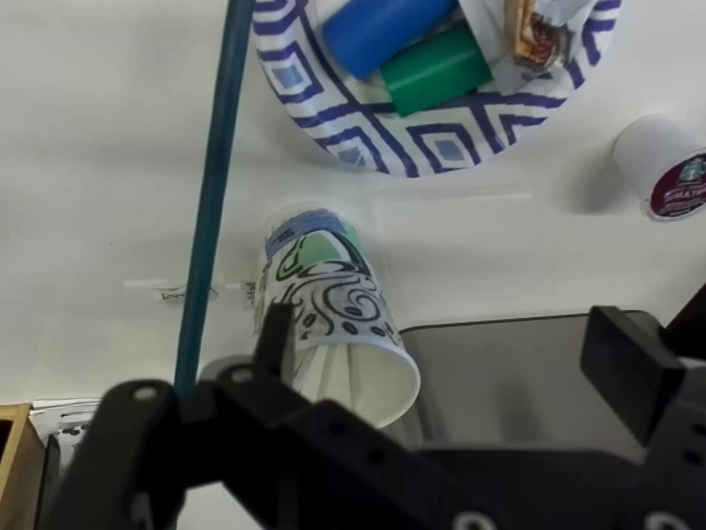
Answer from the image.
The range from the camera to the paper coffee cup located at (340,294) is 25cm.
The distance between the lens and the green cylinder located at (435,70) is 24cm.
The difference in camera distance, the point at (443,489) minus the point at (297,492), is -2cm.
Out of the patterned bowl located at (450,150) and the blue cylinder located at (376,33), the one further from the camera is the patterned bowl.
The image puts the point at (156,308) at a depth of 36cm.
